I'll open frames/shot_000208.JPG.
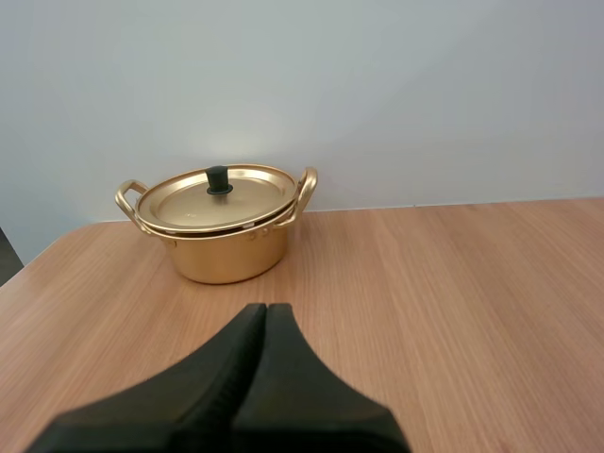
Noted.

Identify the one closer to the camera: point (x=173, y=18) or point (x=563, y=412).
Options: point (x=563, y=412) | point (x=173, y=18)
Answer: point (x=563, y=412)
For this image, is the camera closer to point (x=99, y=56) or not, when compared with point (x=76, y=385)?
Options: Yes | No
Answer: No
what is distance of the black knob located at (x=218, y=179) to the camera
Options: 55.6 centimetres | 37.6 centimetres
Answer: 37.6 centimetres
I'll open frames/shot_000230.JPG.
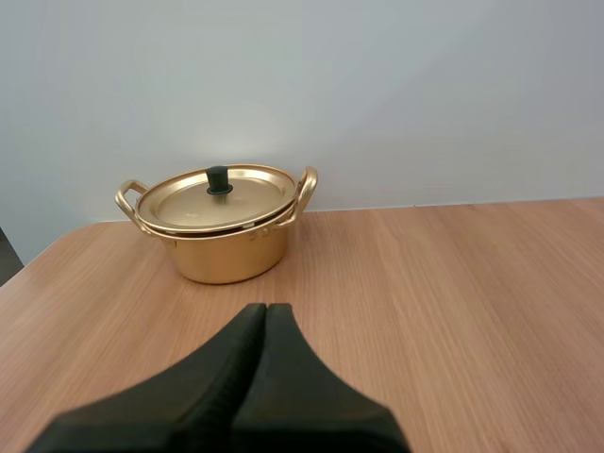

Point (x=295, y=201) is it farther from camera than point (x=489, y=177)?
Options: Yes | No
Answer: No
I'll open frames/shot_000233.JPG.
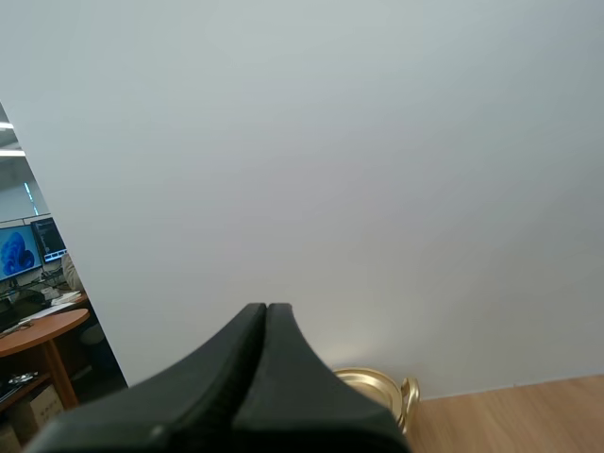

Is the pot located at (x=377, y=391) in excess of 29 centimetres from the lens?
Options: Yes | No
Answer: Yes
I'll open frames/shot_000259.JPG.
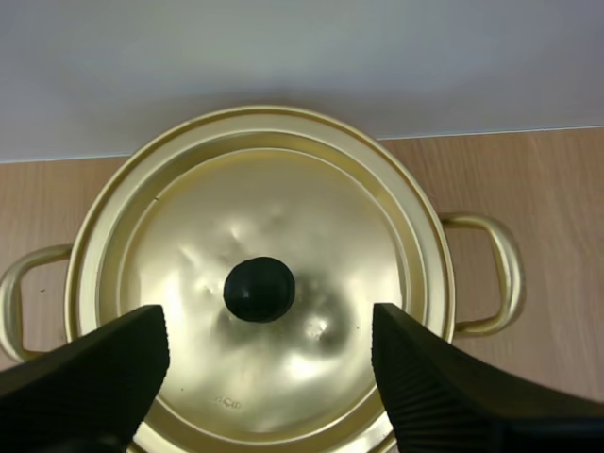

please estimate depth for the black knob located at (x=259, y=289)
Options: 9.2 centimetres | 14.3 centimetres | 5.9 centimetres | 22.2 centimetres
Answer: 14.3 centimetres
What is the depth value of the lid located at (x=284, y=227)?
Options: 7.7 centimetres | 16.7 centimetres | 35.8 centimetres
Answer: 16.7 centimetres
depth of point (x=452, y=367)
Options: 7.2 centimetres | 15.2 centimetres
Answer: 7.2 centimetres
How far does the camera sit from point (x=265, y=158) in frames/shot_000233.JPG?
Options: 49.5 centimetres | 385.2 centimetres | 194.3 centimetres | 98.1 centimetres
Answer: 49.5 centimetres
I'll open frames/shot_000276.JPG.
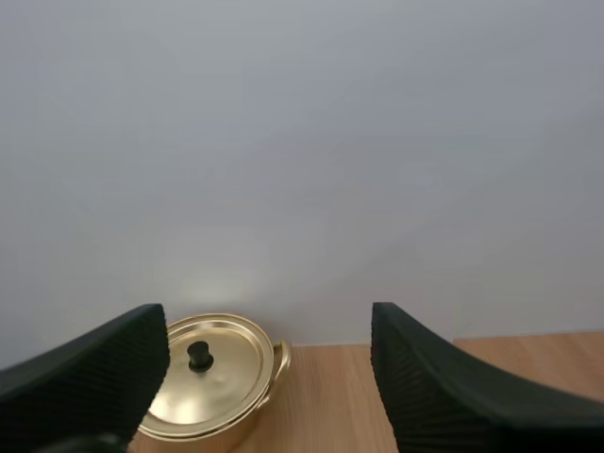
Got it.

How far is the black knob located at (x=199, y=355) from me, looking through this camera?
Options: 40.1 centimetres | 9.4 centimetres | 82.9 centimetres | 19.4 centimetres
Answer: 40.1 centimetres
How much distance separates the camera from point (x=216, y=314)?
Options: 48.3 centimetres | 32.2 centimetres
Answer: 48.3 centimetres
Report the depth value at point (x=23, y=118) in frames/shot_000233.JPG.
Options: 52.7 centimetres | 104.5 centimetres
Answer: 52.7 centimetres
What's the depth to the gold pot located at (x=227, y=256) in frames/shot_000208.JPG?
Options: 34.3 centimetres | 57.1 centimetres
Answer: 34.3 centimetres
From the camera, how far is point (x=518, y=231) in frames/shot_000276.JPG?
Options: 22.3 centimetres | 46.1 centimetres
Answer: 46.1 centimetres
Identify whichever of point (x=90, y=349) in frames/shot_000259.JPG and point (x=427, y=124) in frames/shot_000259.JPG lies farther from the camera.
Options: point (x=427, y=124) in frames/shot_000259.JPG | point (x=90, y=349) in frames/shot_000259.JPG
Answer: point (x=427, y=124) in frames/shot_000259.JPG
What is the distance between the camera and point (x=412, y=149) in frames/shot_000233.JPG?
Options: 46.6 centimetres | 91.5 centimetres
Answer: 46.6 centimetres
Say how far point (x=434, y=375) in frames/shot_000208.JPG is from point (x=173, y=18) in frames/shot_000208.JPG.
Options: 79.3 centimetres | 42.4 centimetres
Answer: 42.4 centimetres
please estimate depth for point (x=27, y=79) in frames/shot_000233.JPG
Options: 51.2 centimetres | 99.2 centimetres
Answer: 51.2 centimetres
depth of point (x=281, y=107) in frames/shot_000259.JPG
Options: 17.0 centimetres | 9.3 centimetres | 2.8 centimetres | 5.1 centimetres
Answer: 17.0 centimetres
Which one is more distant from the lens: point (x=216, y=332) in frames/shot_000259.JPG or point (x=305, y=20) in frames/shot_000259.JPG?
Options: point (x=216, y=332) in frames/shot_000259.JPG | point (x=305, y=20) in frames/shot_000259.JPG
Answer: point (x=216, y=332) in frames/shot_000259.JPG
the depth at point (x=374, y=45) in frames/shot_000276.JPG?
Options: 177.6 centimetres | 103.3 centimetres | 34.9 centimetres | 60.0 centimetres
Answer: 34.9 centimetres
